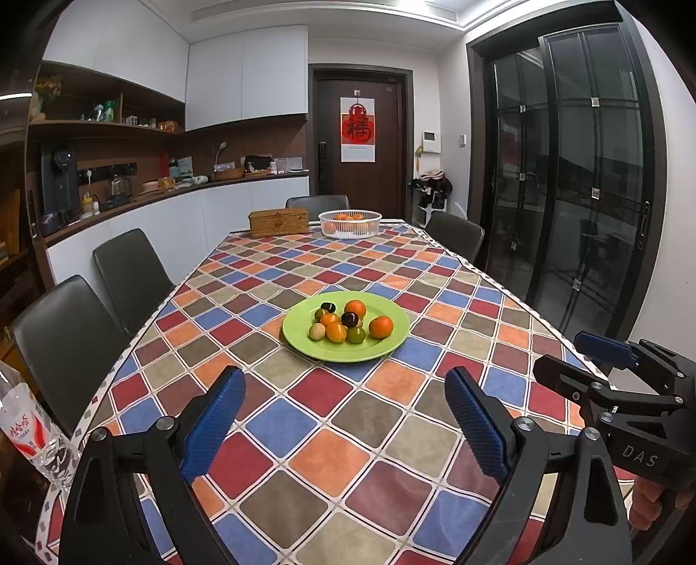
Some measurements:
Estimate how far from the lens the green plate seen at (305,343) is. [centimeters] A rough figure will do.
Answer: 42 centimeters
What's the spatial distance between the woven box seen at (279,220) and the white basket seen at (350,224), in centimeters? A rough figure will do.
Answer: 31 centimeters
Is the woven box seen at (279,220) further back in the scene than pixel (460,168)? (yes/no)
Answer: No
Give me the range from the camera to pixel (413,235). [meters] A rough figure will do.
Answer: 1.08 meters
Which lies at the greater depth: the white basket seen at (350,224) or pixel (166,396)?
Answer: The white basket seen at (350,224)
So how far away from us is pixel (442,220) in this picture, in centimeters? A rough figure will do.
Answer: 100 centimeters
